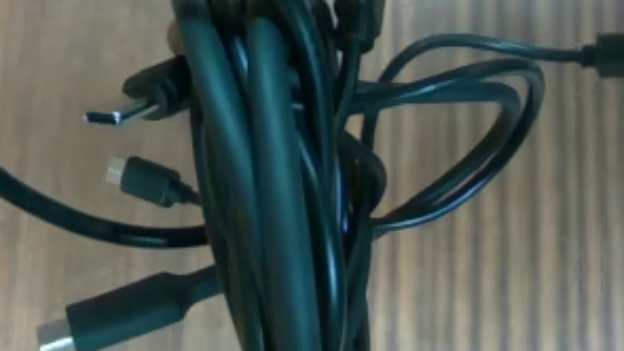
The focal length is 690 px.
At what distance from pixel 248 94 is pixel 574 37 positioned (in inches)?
6.76

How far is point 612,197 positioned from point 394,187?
67 millimetres

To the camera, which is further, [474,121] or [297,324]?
[474,121]

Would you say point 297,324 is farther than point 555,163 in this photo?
No

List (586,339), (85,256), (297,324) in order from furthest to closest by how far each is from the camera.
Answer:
(85,256)
(586,339)
(297,324)

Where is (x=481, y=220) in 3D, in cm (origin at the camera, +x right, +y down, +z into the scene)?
(5.4, 1.4, 21.9)

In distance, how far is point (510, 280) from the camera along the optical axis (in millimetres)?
215

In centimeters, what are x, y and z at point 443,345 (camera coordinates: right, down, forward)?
(4.1, 5.3, 21.5)

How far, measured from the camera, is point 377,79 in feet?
0.749

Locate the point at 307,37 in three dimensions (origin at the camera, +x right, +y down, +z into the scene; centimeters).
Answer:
(-0.1, -1.8, 8.8)

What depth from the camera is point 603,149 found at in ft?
0.711

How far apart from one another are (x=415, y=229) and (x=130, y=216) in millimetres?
98

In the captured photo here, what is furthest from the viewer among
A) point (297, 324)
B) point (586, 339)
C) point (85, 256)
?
point (85, 256)

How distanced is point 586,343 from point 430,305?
48mm

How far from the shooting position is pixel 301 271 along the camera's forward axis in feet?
0.260

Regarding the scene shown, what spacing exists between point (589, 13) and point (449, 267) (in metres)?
0.094

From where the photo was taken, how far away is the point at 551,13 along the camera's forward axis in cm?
22.5

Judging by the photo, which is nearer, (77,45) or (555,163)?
(555,163)

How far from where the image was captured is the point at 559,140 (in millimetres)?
219

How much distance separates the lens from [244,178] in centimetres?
8.2

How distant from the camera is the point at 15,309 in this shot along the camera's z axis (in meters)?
0.238

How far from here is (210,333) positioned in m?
0.227
